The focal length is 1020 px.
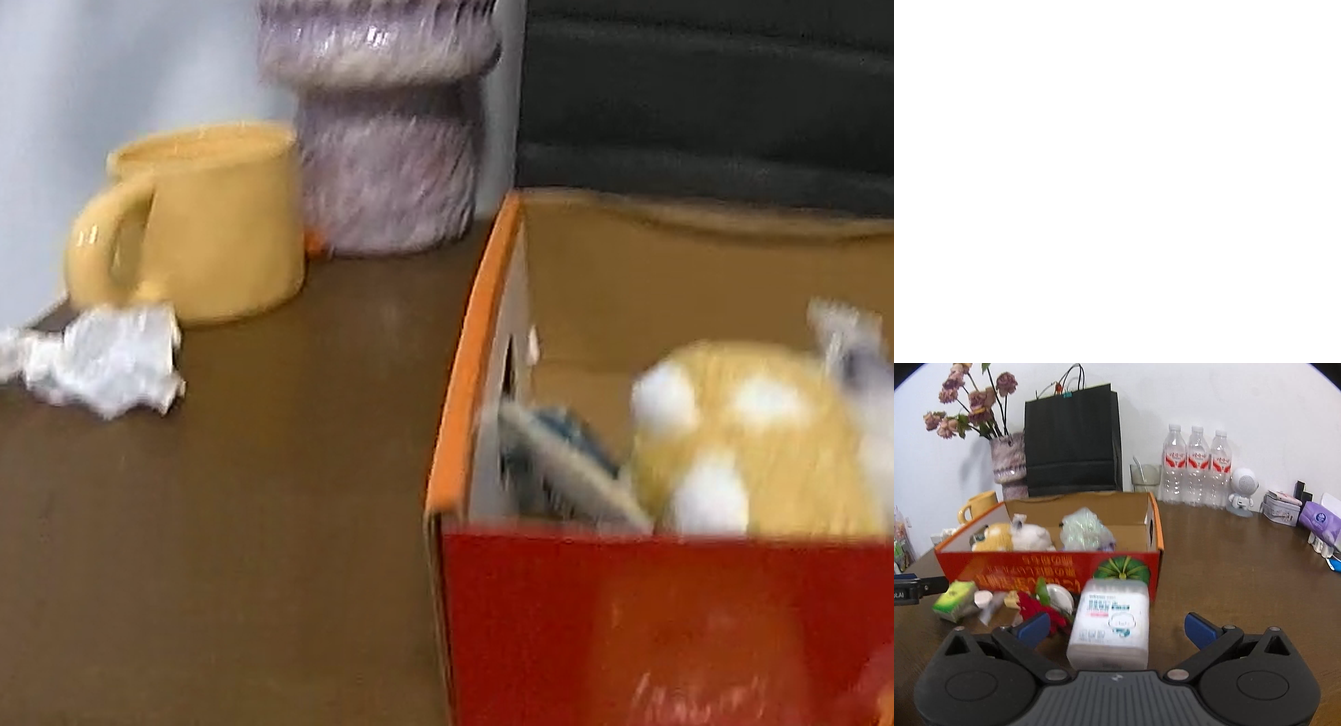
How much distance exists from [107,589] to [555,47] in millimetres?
331

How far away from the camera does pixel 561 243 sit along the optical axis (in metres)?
0.385

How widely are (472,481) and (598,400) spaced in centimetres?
18.1

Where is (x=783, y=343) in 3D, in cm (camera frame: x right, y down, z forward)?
(13.2, -0.9, 38.9)

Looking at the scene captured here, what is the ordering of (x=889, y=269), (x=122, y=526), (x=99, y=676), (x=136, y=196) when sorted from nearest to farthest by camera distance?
1. (x=99, y=676)
2. (x=122, y=526)
3. (x=889, y=269)
4. (x=136, y=196)

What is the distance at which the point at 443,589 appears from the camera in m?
0.184

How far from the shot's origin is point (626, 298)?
1.277 ft

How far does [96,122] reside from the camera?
0.681 meters

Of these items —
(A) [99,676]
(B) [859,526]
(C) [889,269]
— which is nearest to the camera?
(B) [859,526]

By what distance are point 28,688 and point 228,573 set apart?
0.070 meters

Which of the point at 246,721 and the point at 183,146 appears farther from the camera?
the point at 183,146

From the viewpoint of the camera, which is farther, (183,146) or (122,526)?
(183,146)

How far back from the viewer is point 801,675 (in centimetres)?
18.3

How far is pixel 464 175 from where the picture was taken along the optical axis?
0.566 metres

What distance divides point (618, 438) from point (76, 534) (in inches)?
7.33

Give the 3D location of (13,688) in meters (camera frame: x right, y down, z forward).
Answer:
(-0.119, 0.081, 0.247)

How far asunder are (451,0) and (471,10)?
18 millimetres

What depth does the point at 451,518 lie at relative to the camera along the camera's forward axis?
0.182 metres

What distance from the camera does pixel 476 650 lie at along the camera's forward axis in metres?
0.189

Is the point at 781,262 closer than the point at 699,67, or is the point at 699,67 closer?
the point at 781,262

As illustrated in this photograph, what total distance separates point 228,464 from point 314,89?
240mm

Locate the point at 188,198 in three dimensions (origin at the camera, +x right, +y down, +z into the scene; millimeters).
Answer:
(-118, -76, 448)

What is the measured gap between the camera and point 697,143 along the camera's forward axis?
487 mm
